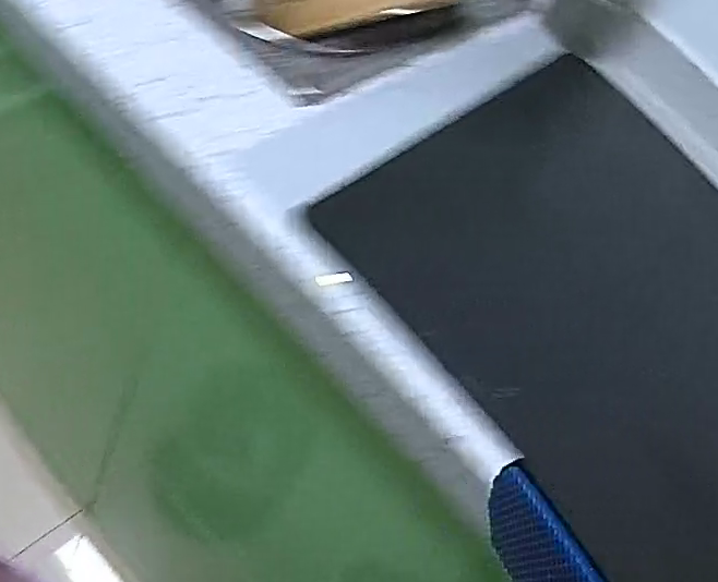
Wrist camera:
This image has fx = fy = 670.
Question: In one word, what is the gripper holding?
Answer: Nothing

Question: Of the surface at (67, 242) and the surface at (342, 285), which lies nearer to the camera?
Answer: The surface at (342, 285)

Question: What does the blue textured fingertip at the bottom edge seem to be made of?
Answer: Rubber or soft plastic

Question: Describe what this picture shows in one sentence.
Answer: A blurry, tilted view of a pale counter with a dark flat panel on it, a green surface below, and a blue textured fingertip at the bottom edge.

